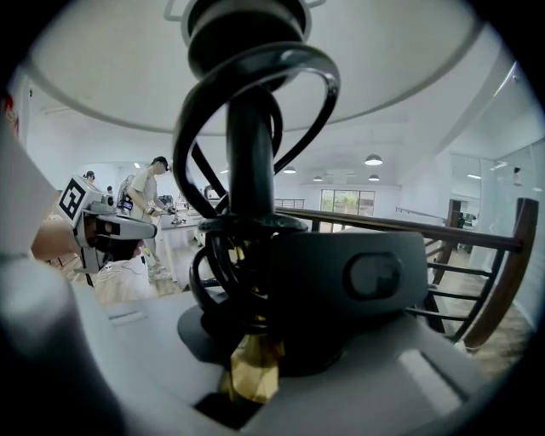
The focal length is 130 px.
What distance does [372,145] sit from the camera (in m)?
3.475

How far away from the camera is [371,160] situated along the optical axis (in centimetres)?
281.6
